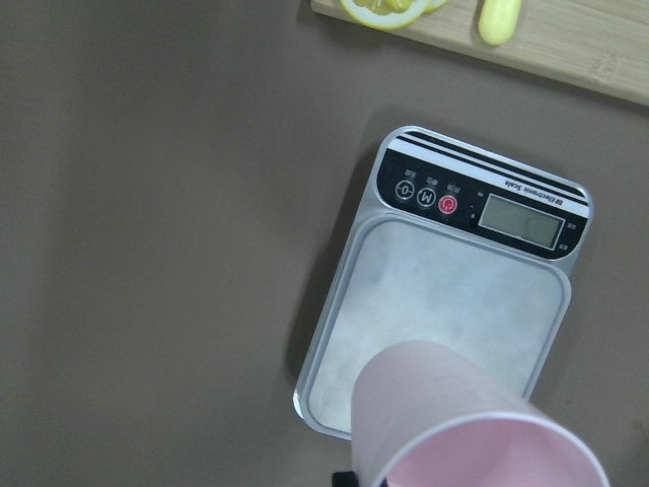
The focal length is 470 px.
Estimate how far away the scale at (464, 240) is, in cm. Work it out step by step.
True size ≈ 14.5 cm
Edges: (338, 268), (550, 342)
Size in pixels = √((550 − 338)² + (342 − 268)²) = 225 px
Distance = focal length × true size ÷ size in pixels = 470 × 14.5 ÷ 225 = 30.3 cm
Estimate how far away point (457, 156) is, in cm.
29.1
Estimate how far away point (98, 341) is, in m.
0.318
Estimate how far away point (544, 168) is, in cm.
31.9
